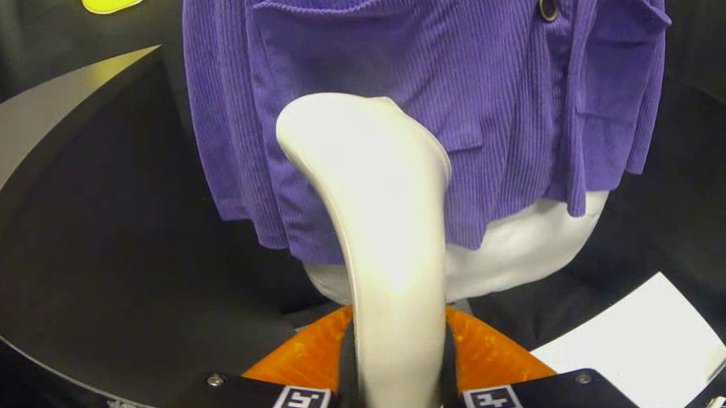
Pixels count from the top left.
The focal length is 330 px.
Measured from the camera, point 309,13 is 157 millimeters away.
Seen from the camera, point 405,85 lies at a depth of 191 millimeters.
A straight line from point 549,176 to point 563,118 would be 53 millimeters long.
The range from the camera to point 549,176 is 222 millimeters.
Along the camera's viewing axis, point 282,186 is 221 millimeters out.
The distance from point 282,186 to point 511,107 is 167 millimeters.
The direct distance between point 372,78 and point 405,85 works out to 22 millimeters.
